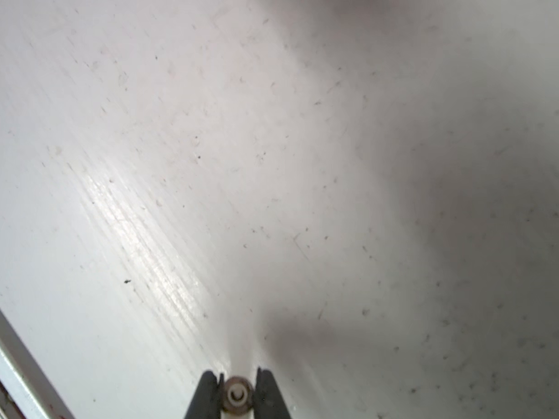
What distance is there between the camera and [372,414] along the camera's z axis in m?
0.138

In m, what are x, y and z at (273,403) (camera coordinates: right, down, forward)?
(-0.002, 0.046, 0.078)

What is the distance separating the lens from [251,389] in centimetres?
9.8

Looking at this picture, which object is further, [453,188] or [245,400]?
[453,188]

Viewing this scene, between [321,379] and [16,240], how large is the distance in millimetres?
147

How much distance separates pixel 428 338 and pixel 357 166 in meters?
0.074

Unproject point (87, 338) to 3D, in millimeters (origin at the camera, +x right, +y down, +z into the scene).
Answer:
(-86, 54, 127)

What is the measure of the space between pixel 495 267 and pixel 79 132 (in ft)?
0.607

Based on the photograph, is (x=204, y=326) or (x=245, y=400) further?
(x=204, y=326)

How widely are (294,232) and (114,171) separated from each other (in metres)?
0.082

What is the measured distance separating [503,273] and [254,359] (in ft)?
0.357

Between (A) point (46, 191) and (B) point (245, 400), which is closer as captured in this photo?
(B) point (245, 400)

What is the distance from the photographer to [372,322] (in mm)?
137

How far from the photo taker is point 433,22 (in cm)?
13.6

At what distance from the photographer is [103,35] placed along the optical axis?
125mm

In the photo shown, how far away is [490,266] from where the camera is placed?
0.461 ft

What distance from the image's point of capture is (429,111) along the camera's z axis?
0.137 metres

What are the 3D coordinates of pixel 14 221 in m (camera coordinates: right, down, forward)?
(-0.120, 0.005, 0.123)

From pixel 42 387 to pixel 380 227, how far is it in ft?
0.542

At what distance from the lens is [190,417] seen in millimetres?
70

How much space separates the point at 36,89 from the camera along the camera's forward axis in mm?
123
